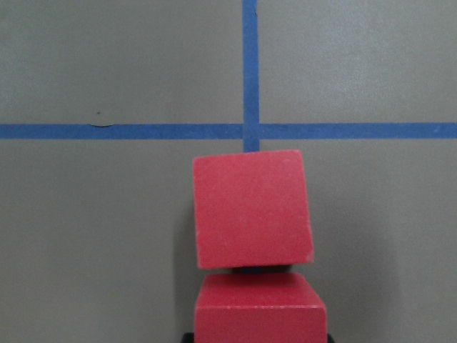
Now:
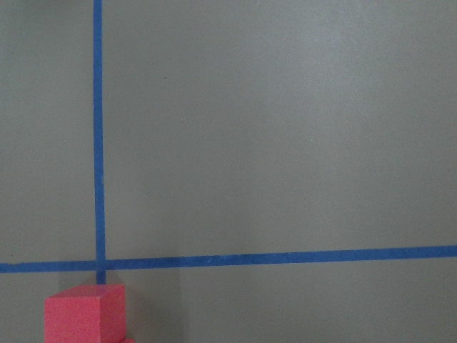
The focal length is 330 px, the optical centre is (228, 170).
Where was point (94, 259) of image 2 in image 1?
[240, 122]
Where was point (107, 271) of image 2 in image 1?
[262, 141]
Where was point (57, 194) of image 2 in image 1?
[181, 25]
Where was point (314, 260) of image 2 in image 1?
out of view
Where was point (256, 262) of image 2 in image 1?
out of view
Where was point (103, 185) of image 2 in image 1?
[257, 15]
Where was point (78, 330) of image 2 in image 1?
[263, 196]
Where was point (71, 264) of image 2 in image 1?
[201, 128]
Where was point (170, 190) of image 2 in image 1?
[367, 26]
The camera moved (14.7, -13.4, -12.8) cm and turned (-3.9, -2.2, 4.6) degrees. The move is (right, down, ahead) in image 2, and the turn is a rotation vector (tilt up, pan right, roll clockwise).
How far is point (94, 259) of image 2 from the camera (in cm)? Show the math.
Match in image 1: (240, 122)
Lens distortion: small
Without the rotation = (240, 122) rotated by (3.9, 2.2, -4.6) degrees = (248, 97)
Disparity in y = 97 - 259 = -162 px
Pixels from centre = 97 - 170 = -73 px
Depth = (focal length * move down - pixels from centre * move ahead) / disparity = (330 * (-13.4) - (-73) * (-12.8)) / (-162) = (-4422 - 934.4) / (-162) = -5356.4 / (-162) = 33.1 cm
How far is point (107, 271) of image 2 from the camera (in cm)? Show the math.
Match in image 1: (262, 141)
Lens distortion: small
Without the rotation = (262, 141) rotated by (3.9, 2.2, -4.6) degrees = (272, 115)
Disparity in x = 272 - 107 = 165 px
Pixels from centre = 272 - 228 = 44 px
Depth = (focal length * move right - pixels from centre * move ahead) / disparity = (330 * 14.7 - 44 * (-12.8)) / 165 = (4851 - (-563.2)) / 165 = 5414.2 / 165 = 32.8 cm
